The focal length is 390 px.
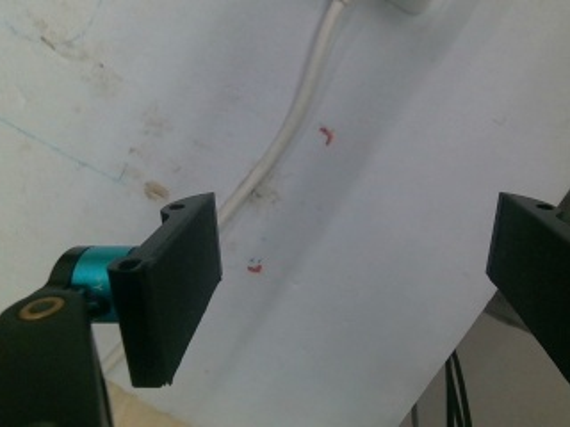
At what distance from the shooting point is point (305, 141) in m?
0.236

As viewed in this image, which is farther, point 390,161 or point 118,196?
point 118,196

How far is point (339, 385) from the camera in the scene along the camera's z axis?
269 millimetres

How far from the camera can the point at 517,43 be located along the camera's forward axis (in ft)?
0.685

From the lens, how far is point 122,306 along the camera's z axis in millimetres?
75

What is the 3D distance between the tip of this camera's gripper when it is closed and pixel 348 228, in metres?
0.133

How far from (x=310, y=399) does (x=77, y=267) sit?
0.765 feet

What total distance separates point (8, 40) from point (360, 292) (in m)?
0.266

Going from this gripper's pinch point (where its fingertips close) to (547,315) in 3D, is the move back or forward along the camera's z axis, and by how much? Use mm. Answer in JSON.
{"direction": "back", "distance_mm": 31}

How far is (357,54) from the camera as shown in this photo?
22.2cm

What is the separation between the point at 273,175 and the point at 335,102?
0.191ft

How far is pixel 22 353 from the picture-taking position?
5.9 cm

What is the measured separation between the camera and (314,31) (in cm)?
22.2

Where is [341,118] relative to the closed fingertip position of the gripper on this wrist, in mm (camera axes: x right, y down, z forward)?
(14, -65, 118)

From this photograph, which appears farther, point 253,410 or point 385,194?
point 253,410

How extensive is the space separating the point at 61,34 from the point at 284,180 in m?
0.157

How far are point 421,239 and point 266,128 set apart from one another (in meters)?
0.119

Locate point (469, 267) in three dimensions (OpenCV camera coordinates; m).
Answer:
(0.119, 0.035, 0.239)

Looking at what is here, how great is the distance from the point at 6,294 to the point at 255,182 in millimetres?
195

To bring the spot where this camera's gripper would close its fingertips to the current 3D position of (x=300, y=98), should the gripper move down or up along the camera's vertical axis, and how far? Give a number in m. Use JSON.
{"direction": "up", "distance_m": 0.075}

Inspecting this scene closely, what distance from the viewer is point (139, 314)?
0.075 m

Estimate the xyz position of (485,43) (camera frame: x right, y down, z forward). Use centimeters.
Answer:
(11.5, -9.8, 21.1)

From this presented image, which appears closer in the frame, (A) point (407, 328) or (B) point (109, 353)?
(A) point (407, 328)

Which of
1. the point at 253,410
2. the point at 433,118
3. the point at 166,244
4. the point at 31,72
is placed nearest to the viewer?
the point at 166,244

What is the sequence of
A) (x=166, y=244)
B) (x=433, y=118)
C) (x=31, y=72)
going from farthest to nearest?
(x=31, y=72) > (x=433, y=118) > (x=166, y=244)

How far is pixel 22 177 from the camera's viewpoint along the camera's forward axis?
26.4cm

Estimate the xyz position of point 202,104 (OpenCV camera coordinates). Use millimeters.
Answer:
(-49, -66, 239)
